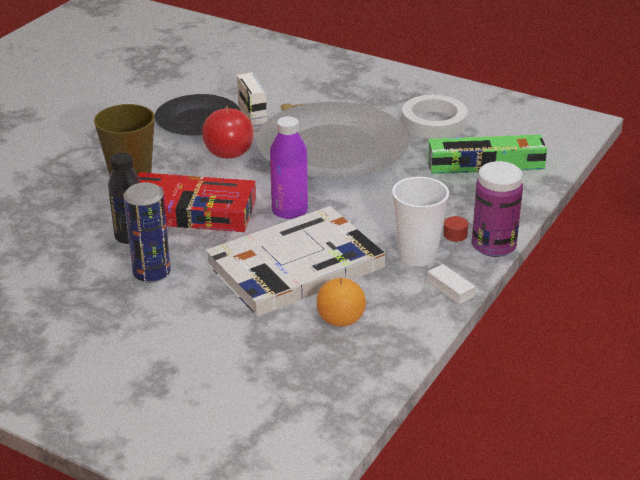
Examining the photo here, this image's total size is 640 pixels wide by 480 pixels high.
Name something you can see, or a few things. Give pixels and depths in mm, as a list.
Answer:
- box (205,201): 1748 mm

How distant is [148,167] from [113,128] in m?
0.084

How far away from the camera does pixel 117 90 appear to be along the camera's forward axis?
210.8 centimetres

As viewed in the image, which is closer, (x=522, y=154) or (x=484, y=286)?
(x=484, y=286)

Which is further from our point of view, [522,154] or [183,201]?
[522,154]

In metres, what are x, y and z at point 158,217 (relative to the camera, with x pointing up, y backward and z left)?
(0.030, -1.587, 0.214)

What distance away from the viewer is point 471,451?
2.603 meters

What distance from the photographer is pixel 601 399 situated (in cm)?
273.7

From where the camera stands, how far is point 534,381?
2.789m

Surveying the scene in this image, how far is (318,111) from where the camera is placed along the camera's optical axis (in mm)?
2013

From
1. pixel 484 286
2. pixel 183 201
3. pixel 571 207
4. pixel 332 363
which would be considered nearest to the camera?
pixel 332 363

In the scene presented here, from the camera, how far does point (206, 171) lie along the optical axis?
1.882 meters

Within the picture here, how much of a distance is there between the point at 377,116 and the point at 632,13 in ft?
9.109

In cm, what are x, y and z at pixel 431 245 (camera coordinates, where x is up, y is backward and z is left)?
(-0.8, -165.3, -15.4)

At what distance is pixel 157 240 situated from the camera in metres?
1.605

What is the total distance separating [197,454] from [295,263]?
0.356 m

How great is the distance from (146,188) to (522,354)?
1503 millimetres

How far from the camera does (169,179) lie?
1799 mm
